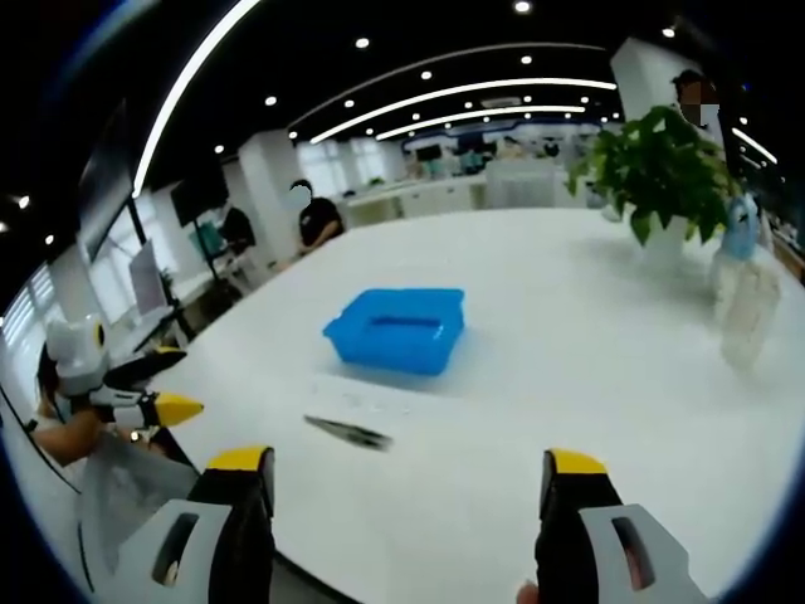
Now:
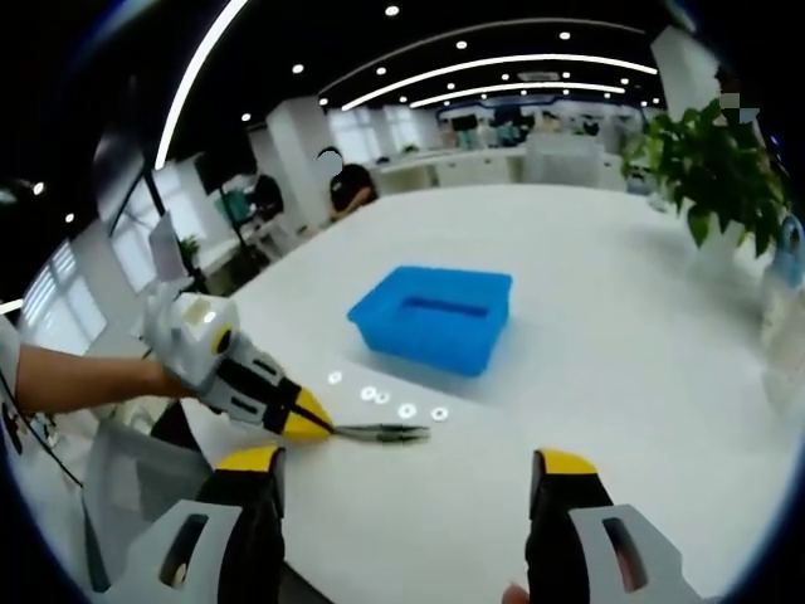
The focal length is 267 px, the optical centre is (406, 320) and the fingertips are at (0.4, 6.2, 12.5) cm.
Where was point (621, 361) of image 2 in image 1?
[571, 353]
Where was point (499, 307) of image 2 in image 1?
[455, 317]
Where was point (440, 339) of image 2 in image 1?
[403, 344]
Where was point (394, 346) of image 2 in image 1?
[365, 357]
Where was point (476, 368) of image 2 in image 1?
[436, 369]
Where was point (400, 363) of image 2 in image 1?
[371, 370]
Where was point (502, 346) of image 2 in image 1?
[459, 350]
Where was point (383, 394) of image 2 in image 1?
[357, 399]
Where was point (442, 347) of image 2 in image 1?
[405, 353]
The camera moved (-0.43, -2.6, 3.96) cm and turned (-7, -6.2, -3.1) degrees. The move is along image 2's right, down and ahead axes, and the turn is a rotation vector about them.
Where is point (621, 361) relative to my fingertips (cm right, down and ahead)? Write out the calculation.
In image 1: (571, 353)
Lens distortion: too large to triangulate
Depth ≈ 21.6 cm
Right of the camera ≈ 23.4 cm
Down from the camera ≈ 4.4 cm
Offset = (right, down, depth) - fingertips = (23.4, 4.4, 21.6) - (0.4, 6.2, 12.5) = (23.0, -1.8, 9.1) cm
Between the fingers? no
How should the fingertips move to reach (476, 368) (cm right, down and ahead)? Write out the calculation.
In image 1: (436, 369)
Lens distortion: small
Corrected for the turn = (436, 369) rotated by (7, 6.2, 3.1) degrees = (463, 339)
Disparity in y = 339 - 368 = -29 px
Pixels from centre = 339 - 320 = 19 px
Depth = (focal length · move down - pixels from centre · move ahead) / disparity = (267 · (-2.6) - 19 · 3.96) / (-29) = (-694.2 - 75.24) / (-29) = -769.44 / (-29) = 26.5 cm
Right of the camera ≈ 7.2 cm
Down from the camera ≈ 4.9 cm
Offset = (right, down, depth) - fingertips = (7.2, 4.9, 26.5) - (0.4, 6.2, 12.5) = (6.8, -1.3, 14.0) cm
Between the fingers? no
